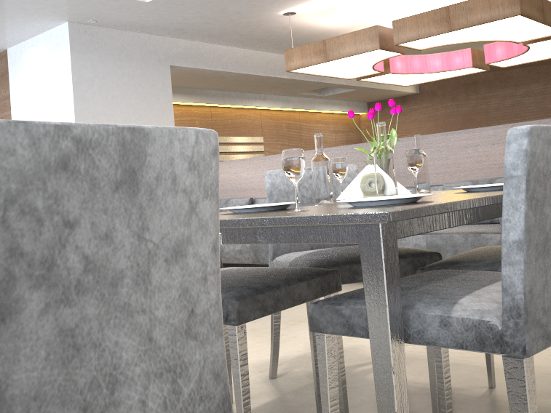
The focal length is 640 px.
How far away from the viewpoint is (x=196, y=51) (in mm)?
7419

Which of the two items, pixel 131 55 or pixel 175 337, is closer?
pixel 175 337

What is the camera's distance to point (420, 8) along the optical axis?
6816 mm

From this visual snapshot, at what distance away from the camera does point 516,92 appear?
10.2 m

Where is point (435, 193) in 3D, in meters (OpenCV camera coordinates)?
(0.51, -0.04, 2.07)

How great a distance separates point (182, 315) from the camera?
67 centimetres

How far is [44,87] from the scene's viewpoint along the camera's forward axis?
21.4ft

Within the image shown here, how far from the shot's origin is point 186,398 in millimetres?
679

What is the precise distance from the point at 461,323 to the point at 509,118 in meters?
9.93

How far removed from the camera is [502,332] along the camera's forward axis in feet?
3.59

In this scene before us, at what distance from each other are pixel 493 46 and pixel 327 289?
611cm

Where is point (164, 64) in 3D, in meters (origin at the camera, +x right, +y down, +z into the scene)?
(-1.23, -1.58, 7.05)

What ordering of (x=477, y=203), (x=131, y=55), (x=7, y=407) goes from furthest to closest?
(x=131, y=55) → (x=477, y=203) → (x=7, y=407)

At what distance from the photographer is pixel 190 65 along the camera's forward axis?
7.33m

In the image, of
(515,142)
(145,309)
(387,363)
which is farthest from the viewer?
(387,363)

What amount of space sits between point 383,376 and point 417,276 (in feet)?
1.29

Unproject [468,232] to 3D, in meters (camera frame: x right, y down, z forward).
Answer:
(1.15, 0.15, 3.87)

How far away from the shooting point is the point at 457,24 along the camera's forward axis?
17.5 feet

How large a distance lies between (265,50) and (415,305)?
7359 mm

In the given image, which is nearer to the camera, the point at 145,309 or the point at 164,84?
the point at 145,309

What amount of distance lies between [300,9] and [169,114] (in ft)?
6.08

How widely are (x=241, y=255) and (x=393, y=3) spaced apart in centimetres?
324

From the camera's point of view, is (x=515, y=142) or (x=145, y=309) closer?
(x=145, y=309)
